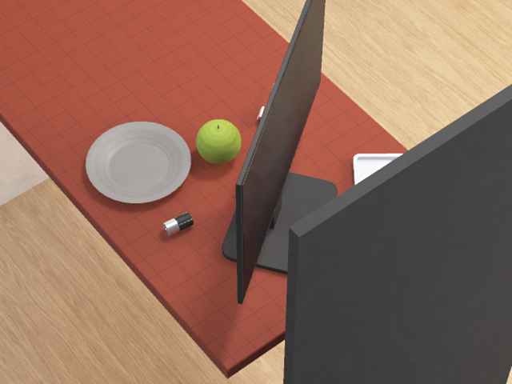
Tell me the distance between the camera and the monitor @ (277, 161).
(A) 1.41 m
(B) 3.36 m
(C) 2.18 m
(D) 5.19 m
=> C
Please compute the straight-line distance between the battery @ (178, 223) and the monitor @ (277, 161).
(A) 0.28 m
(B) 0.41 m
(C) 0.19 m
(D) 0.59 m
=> A
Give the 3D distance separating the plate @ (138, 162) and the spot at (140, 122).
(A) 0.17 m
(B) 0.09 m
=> B
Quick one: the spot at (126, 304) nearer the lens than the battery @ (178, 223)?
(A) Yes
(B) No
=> B
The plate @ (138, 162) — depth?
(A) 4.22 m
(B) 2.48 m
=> B
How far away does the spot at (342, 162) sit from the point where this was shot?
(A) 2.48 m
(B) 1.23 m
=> A
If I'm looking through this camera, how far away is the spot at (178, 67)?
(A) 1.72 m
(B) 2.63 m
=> B
